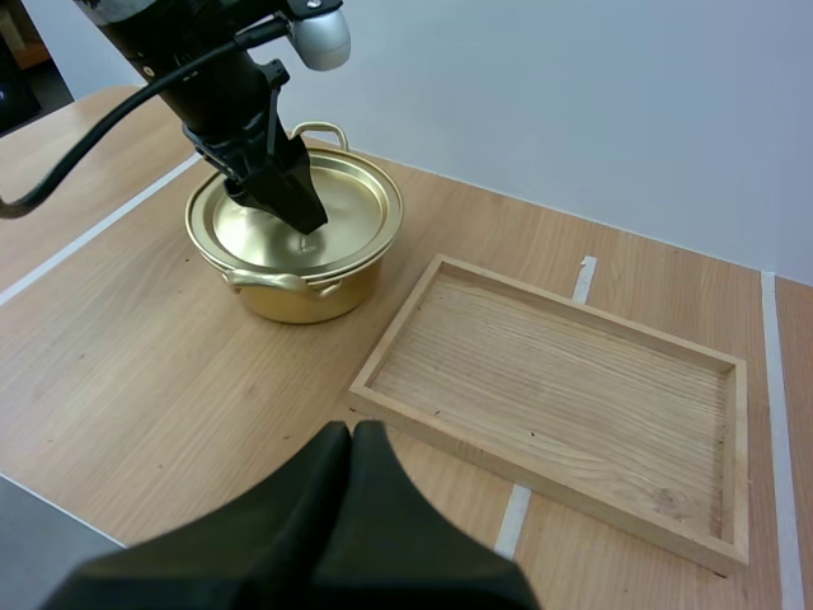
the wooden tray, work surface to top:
2.4 cm
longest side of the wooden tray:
26.0 cm
